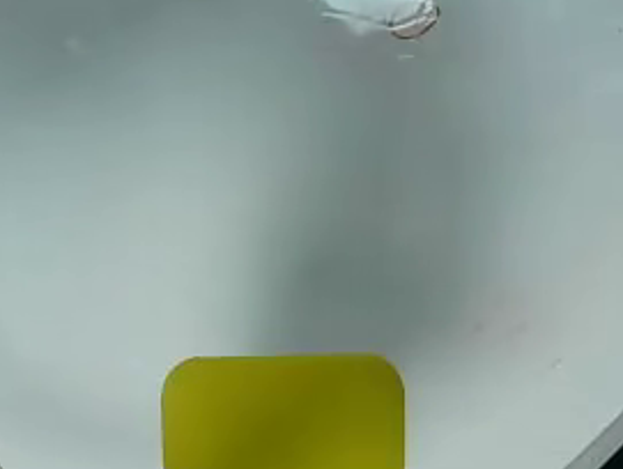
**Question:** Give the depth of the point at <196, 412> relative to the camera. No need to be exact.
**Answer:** 0.08 m

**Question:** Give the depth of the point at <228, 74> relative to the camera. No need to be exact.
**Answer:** 0.25 m

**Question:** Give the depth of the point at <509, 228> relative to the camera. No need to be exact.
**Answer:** 0.25 m

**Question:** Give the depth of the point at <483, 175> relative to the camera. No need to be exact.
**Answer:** 0.25 m

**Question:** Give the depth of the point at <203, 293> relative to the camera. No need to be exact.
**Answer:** 0.22 m

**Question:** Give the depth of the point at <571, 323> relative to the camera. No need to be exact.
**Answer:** 0.24 m

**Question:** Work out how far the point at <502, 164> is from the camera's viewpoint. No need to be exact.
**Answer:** 0.26 m

